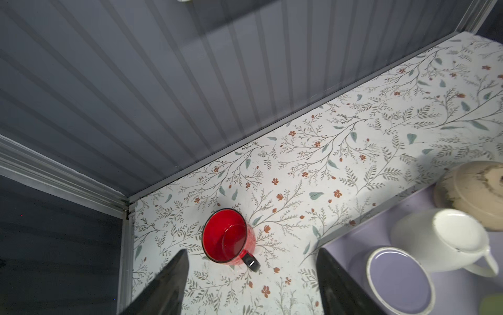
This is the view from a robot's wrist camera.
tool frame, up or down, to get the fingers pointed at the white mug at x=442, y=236 Down
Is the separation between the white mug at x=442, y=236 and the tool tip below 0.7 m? Yes
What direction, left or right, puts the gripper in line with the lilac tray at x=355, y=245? Right
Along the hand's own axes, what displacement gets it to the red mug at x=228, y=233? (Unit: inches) 2.0 in to the left / 9.1 in down / 8.8 in forward
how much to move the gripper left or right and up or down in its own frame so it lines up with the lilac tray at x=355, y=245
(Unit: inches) 7.8 in to the right / 7.8 in down
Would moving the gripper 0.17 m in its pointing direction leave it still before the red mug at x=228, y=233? Yes
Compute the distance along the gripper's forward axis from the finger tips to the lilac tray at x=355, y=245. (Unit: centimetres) 16.4 cm
